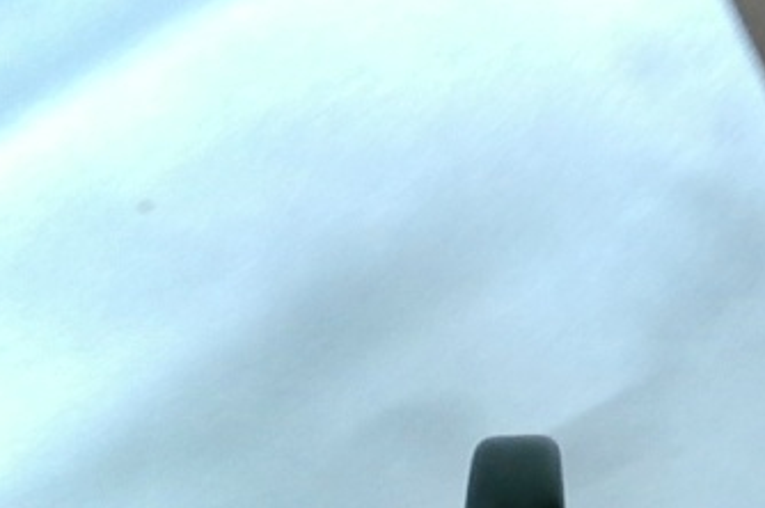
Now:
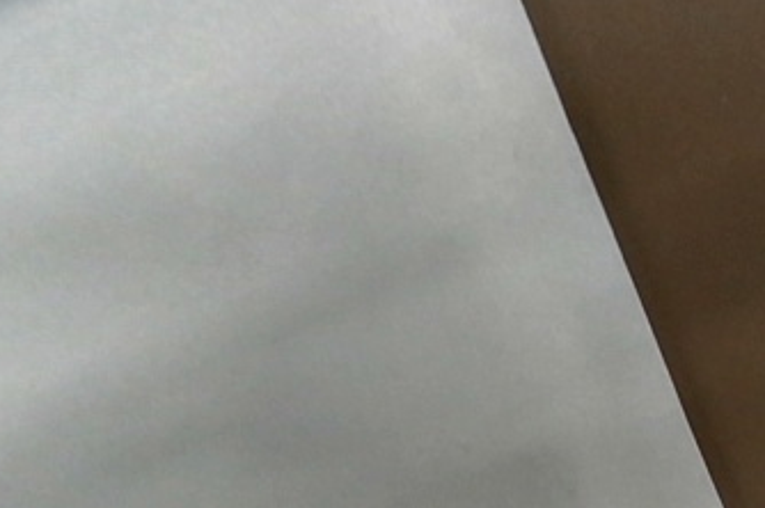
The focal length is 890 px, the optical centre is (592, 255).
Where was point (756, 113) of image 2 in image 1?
out of view
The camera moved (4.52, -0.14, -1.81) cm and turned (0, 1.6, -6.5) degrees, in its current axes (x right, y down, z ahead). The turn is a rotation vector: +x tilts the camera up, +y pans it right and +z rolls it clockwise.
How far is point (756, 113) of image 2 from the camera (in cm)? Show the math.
In image 1: out of view, so can't triangulate
Estimated depth: about 23.2 cm
